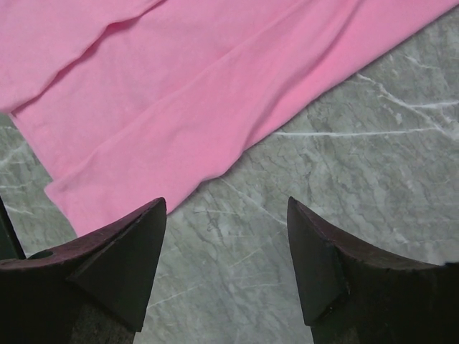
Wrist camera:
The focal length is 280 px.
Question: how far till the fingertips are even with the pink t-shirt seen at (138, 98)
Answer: About 13.8 centimetres.

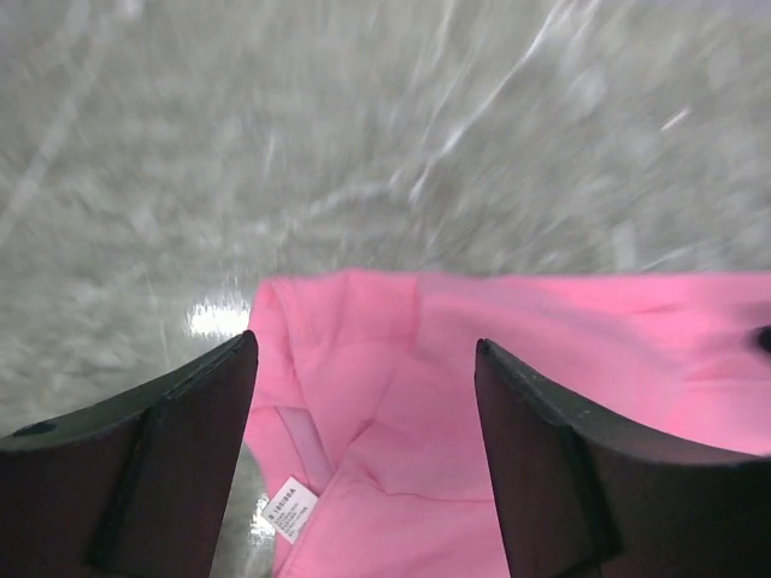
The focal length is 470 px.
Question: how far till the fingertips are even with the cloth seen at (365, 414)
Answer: About 4.1 centimetres.

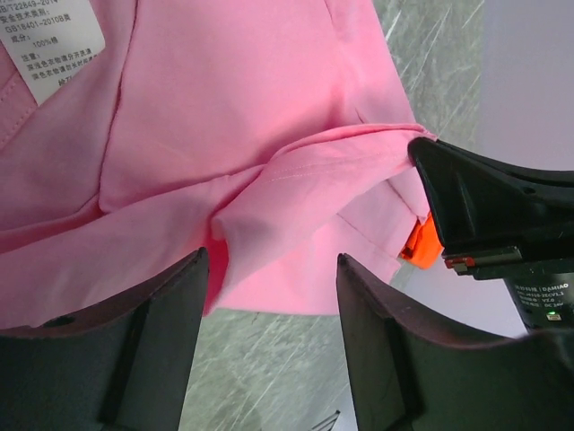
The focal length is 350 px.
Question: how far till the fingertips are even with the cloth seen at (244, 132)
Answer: About 9.0 centimetres.

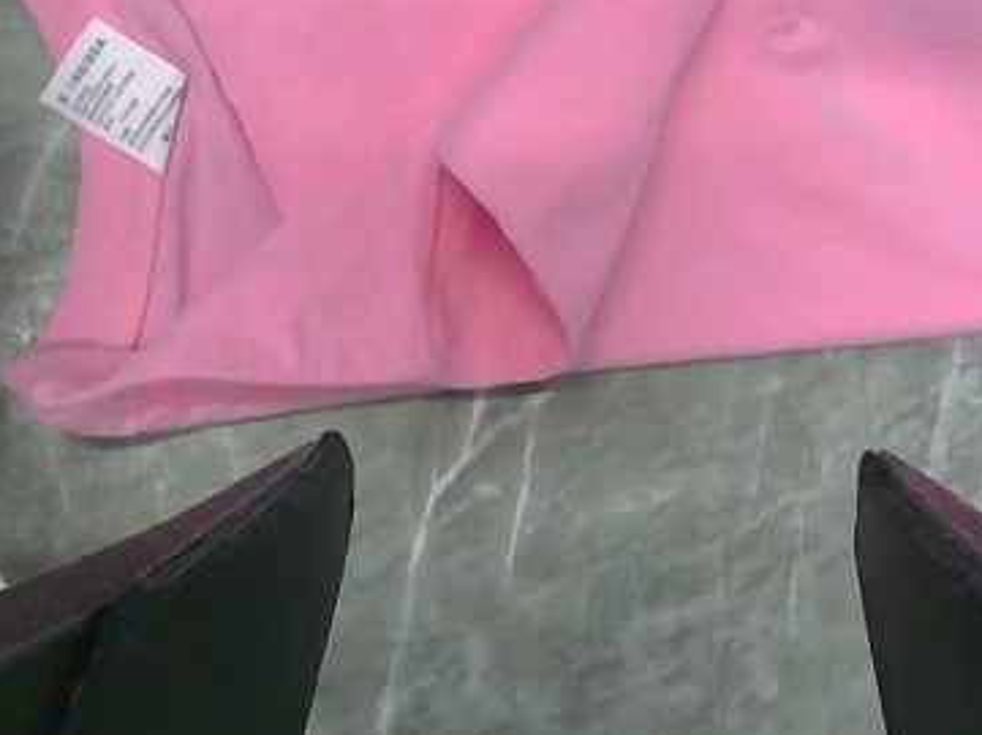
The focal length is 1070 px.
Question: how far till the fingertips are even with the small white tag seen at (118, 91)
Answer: About 17.9 centimetres.

